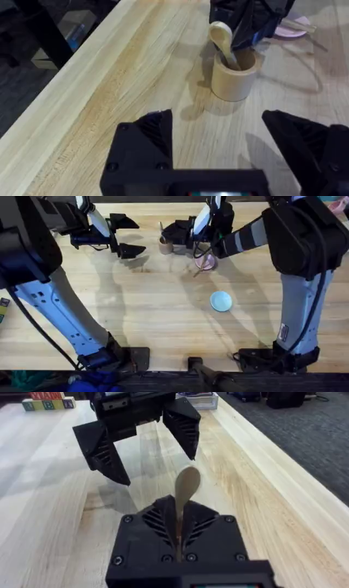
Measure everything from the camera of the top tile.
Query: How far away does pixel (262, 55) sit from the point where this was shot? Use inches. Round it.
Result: Roughly 13 inches.
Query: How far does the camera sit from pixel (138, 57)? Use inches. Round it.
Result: 14 inches from the camera.
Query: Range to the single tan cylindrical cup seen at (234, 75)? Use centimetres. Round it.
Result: Its depth is about 24 centimetres.
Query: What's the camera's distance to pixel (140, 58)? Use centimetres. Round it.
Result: That's 35 centimetres.
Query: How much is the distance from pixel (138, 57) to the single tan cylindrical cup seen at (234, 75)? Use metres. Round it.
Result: Estimated: 0.18 metres.
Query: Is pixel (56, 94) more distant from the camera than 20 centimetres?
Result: Yes.
